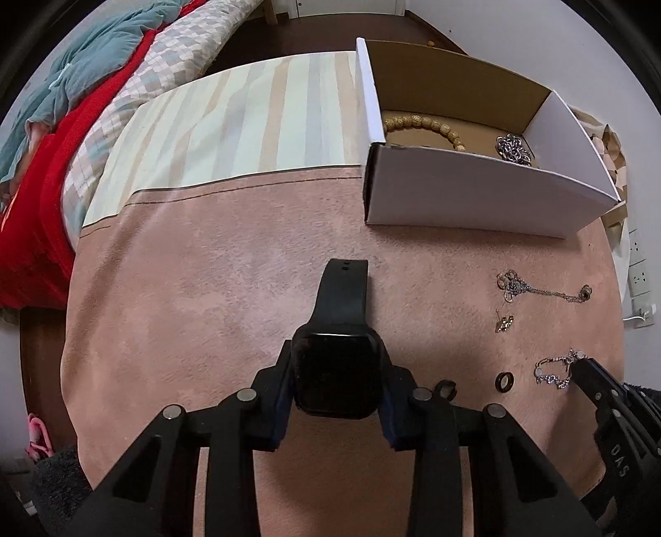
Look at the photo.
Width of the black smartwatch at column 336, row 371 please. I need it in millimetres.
It's about 34 mm across.
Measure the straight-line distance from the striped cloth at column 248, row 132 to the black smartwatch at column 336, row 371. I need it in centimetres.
Best guess: 19.7 cm.
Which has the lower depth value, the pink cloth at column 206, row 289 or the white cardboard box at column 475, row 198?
The nearer one is the white cardboard box.
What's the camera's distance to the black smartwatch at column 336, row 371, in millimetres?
About 89 mm.
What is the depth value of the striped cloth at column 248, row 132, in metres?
Close to 0.180 m.
